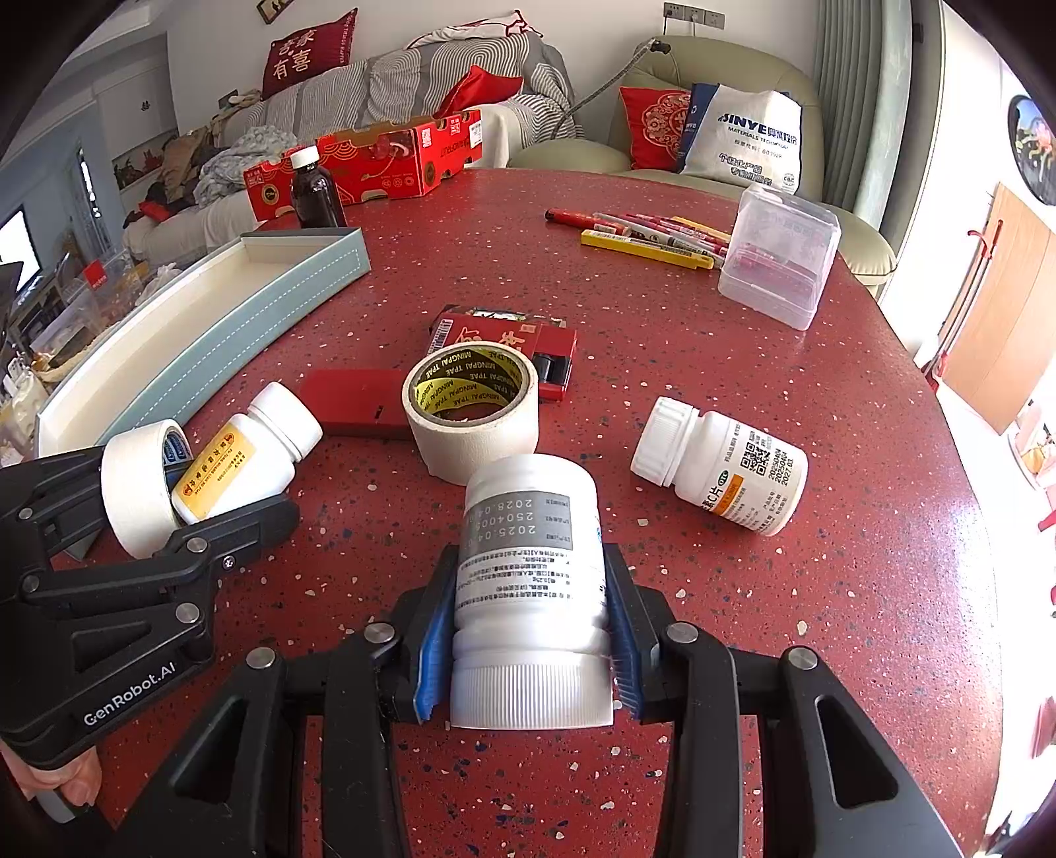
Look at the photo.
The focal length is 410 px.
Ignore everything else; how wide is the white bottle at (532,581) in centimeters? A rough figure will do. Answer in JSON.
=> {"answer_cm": 4}
